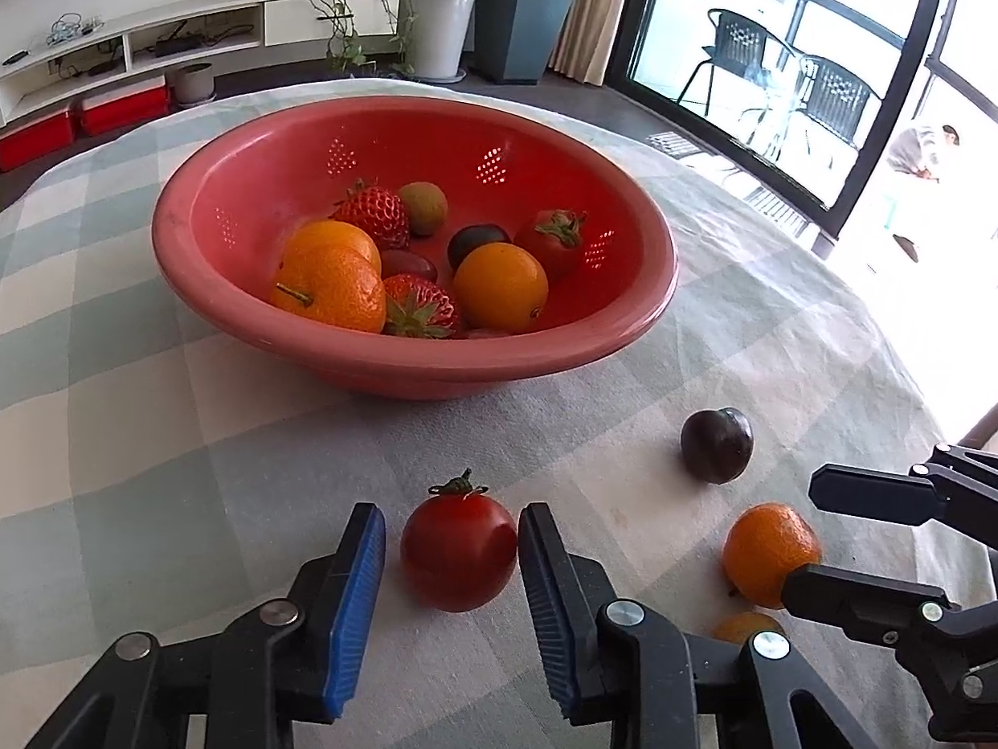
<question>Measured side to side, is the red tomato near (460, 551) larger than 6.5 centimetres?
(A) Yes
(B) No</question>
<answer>B</answer>
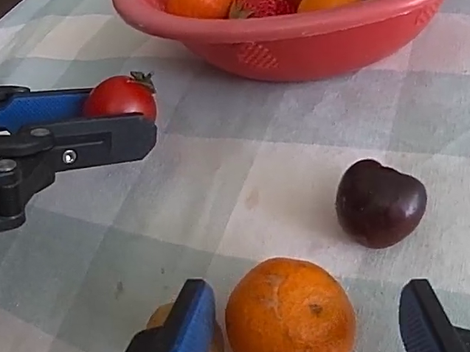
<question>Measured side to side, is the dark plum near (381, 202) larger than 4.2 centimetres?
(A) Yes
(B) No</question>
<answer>B</answer>
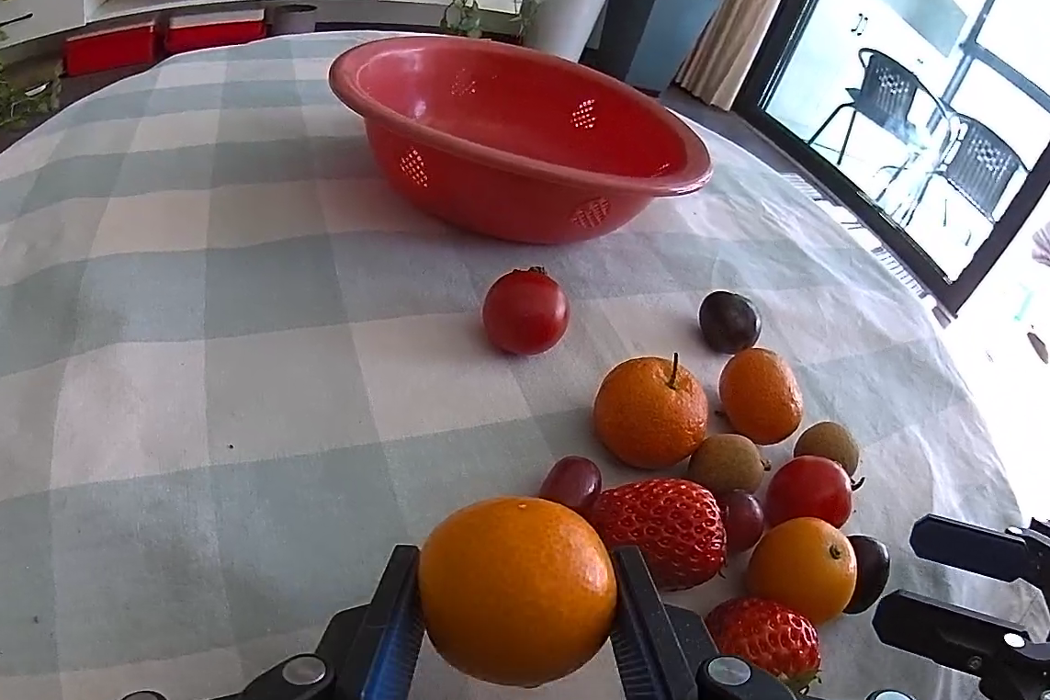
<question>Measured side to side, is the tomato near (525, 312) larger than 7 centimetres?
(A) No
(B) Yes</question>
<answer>A</answer>
